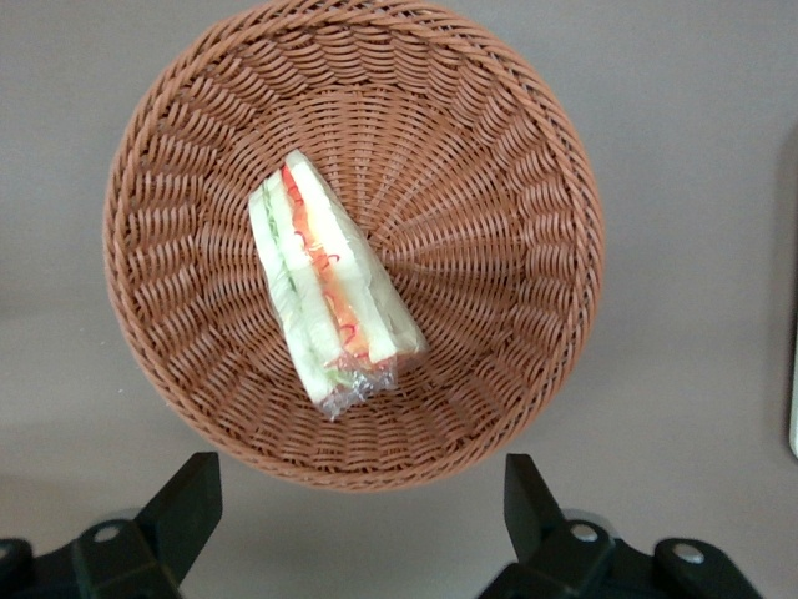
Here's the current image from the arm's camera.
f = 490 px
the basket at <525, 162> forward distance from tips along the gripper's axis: 14.4 centimetres.
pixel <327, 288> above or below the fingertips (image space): Above.
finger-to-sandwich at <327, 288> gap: 9.8 centimetres.
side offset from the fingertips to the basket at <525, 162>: Right: 8.6 centimetres.
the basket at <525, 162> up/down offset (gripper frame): Up: 11.5 centimetres.
